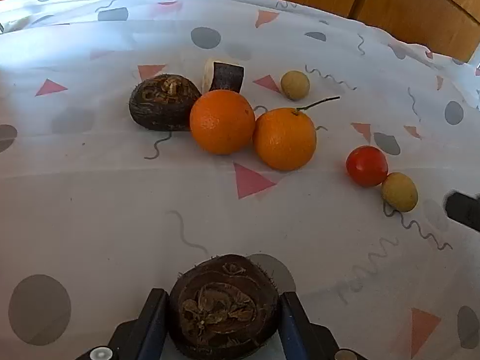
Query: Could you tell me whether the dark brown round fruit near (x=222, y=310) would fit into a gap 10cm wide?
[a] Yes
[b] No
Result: a
